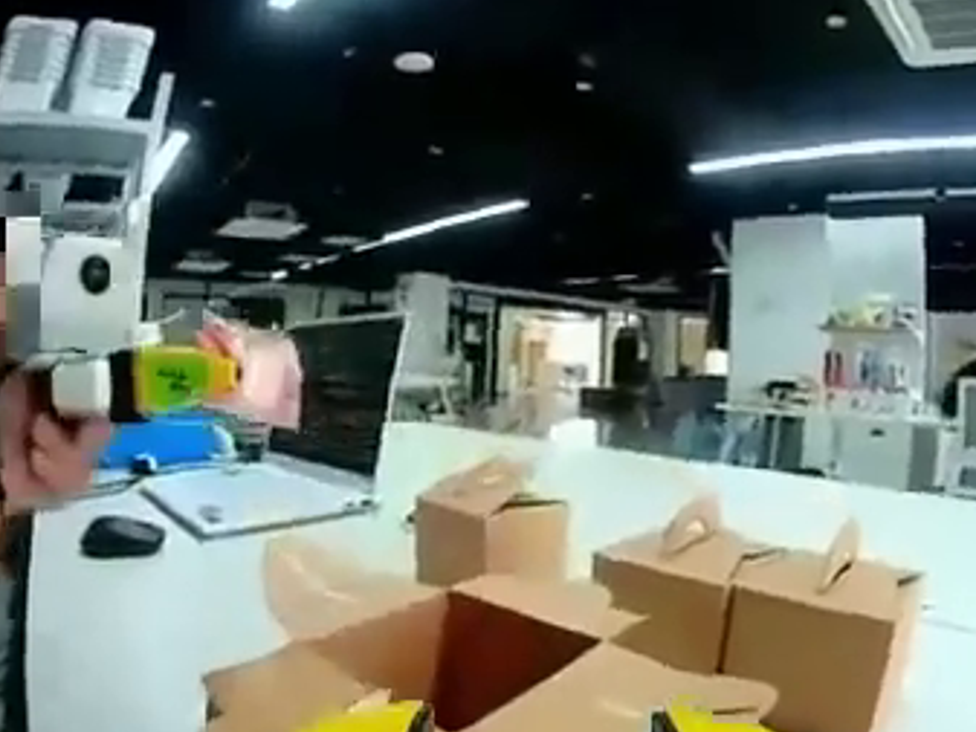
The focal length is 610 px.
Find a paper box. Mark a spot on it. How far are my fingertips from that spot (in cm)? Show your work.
Where the fingertips would meet: pixel (591, 674), depth ≈ 12.8 cm
Paper box: pixel (479, 522), depth ≈ 46.1 cm
Ahead = object depth - fingertip depth = 46.1 - 12.8 = 33.3 cm
Right of the fingertips ≈ -5.8 cm
Down from the fingertips ≈ 1.8 cm
Straight-line distance = √(ahead² + right² + down²) = √(33.3² + (-5.8)² + 1.8²) = 33.8 cm
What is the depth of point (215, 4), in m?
2.234
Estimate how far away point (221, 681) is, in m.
0.192
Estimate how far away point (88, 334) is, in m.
0.262
